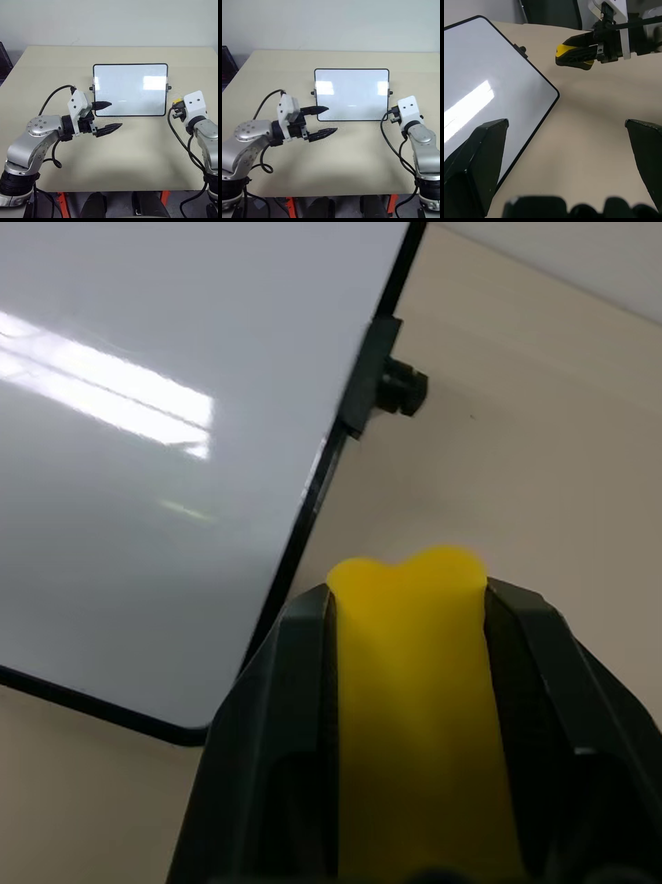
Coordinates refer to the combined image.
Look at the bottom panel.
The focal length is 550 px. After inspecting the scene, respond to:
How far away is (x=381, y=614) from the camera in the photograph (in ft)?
0.304

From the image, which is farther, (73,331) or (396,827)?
(73,331)

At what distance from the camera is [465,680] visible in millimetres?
85

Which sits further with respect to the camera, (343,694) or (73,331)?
(73,331)

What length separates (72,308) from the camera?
161mm

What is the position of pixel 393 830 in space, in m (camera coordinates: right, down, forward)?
(0.009, 0.040, 0.077)

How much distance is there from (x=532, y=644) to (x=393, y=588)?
29 millimetres

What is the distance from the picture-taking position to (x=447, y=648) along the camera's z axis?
8.8cm

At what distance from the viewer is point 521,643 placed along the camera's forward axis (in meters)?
0.074

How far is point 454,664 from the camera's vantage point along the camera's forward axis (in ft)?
0.286

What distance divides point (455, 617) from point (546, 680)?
0.027 meters

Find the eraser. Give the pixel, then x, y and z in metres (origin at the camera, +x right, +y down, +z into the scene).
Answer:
(419, 691), at (0.014, 0.022, 0.085)

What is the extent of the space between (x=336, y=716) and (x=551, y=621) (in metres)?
0.034

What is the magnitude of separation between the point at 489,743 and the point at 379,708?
1.7cm

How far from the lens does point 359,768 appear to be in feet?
0.267

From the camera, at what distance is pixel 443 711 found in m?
0.083

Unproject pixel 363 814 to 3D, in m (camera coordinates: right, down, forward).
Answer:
(0.005, 0.038, 0.079)
